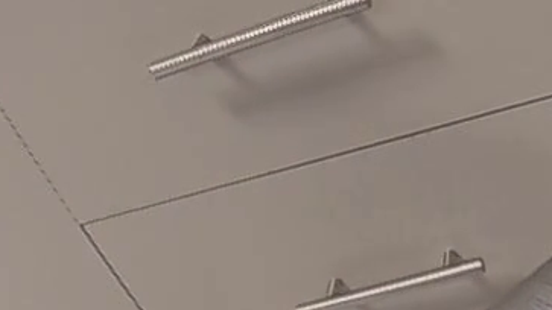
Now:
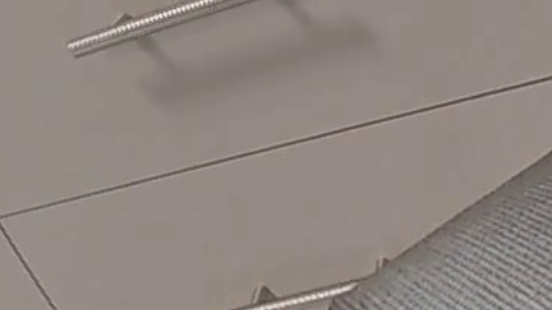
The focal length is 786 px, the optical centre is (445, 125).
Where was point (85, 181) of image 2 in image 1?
[167, 188]
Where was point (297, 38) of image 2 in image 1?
[366, 52]
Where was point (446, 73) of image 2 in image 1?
[507, 80]
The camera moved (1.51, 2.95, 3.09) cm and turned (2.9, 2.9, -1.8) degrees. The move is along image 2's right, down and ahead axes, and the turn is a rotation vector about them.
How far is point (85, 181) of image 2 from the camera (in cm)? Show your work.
Same point in image 1: (167, 188)
Lens distortion: too large to triangulate
Depth by eye ~ 52.2 cm
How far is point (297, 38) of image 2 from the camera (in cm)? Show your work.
Same point in image 1: (366, 52)
Lens distortion: small
With the camera's turn undone = (366, 52) rotated by (-2.9, -2.9, 1.8) degrees = (328, 89)
Disparity in y = 89 - 38 = 51 px
Pixels from centre = 89 - 125 = -36 px
Depth = (focal length * move down - pixels from centre * move ahead) / disparity = (786 * 2.95 - (-36) * 3.09) / 51 = (2318.7 - (-111.24)) / 51 = 2429.94 / 51 = 47.6 cm
